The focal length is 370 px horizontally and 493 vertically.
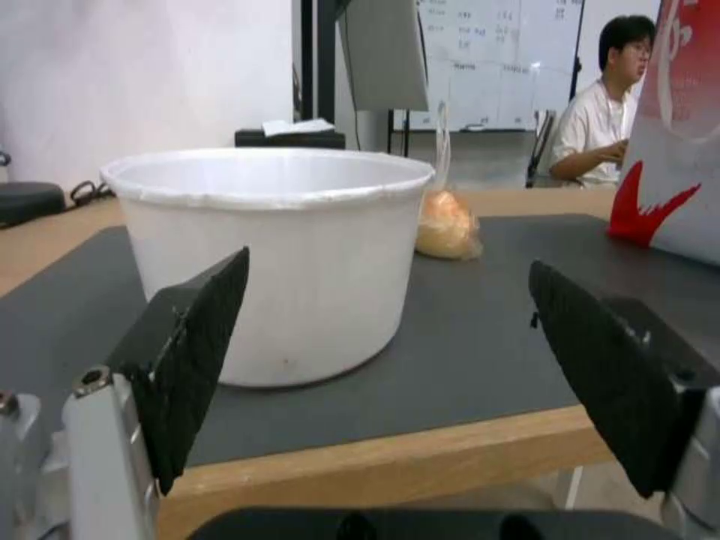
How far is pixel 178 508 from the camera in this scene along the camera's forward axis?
0.178 m

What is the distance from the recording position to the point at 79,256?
409 millimetres

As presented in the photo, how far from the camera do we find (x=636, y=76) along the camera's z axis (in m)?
1.916

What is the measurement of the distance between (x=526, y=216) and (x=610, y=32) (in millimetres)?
1876

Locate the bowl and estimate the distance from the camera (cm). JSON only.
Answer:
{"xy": [270, 255], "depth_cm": 20.5}

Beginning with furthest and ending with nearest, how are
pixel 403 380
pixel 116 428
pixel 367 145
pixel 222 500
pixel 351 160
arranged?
1. pixel 367 145
2. pixel 351 160
3. pixel 403 380
4. pixel 222 500
5. pixel 116 428

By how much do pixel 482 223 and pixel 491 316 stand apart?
0.318 meters

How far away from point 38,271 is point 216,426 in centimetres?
29.8

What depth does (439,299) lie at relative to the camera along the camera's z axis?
1.179ft

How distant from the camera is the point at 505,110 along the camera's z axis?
2.986 meters

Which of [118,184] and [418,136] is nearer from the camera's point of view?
[118,184]

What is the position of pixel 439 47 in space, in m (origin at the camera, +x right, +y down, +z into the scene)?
(0.607, -1.270, 2.739)

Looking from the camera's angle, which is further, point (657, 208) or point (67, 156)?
point (67, 156)

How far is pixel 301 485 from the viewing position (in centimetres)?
19.1

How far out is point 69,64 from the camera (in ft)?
2.218

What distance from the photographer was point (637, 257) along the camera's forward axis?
1.587 feet

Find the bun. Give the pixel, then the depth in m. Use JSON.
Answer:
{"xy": [447, 226], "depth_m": 0.426}

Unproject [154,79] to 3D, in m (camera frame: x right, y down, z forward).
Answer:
(-0.404, -0.284, 0.712)

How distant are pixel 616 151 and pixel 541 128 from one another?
55.3cm
